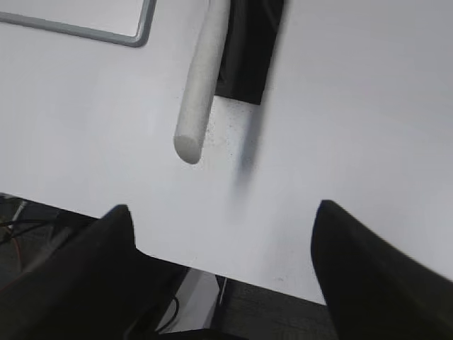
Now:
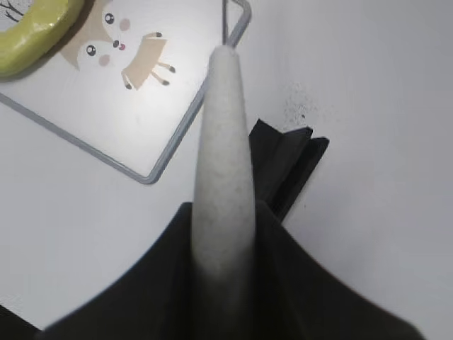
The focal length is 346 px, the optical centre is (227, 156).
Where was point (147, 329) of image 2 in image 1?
on the gripper
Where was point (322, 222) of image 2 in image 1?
[318, 20]
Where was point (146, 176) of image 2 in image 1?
[134, 36]
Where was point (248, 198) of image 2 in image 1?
moved
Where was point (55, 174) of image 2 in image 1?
[54, 66]
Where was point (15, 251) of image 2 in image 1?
[39, 148]
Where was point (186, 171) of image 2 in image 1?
[171, 22]
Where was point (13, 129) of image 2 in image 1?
[7, 39]
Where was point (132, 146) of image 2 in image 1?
[113, 14]
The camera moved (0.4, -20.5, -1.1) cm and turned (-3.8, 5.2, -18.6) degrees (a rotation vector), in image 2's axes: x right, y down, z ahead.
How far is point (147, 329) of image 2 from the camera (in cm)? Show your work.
In image 1: it moves with the camera, so can't triangulate
Estimated depth ≈ 5.7 cm
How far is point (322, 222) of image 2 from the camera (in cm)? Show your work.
In image 1: (318, 20)
Lens distortion: small
Without the rotation = (318, 20) rotated by (3.8, -5.2, 18.6) degrees = (329, 29)
Shift in y = 29 − 222 = -193 px
Pixels from centre = 29 − 156 = -127 px
Depth = (focal length × move down − pixels from centre × move ahead) ÷ shift = (346 × (-20.5) − (-127) × (-1.1)) ÷ (-193) = (-7093 − 139.7) ÷ (-193) = -7232.7 ÷ (-193) = 37.5 cm
